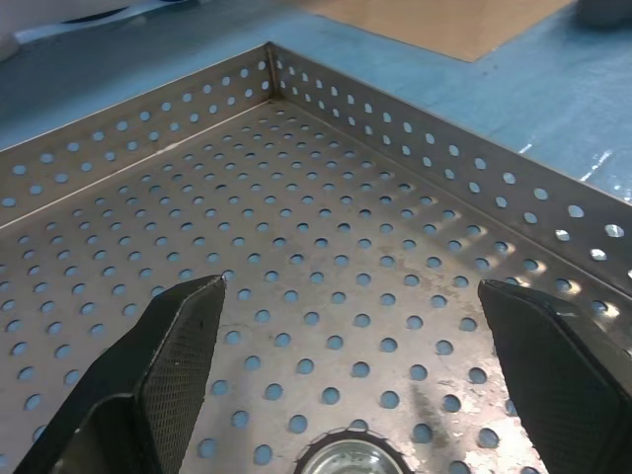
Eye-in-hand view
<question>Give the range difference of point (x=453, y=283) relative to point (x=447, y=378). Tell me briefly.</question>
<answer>Measured from the camera, point (x=453, y=283) sits behind point (x=447, y=378) by 30 mm.</answer>
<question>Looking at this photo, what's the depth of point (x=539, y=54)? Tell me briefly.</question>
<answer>The distance between the lens and point (x=539, y=54) is 328 mm.</answer>
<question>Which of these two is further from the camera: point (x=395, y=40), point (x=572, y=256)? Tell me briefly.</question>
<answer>Looking at point (x=395, y=40) and point (x=572, y=256), the one further back is point (x=395, y=40).</answer>
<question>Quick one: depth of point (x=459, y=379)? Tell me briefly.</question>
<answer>From the lens, point (x=459, y=379) is about 151 mm away.</answer>
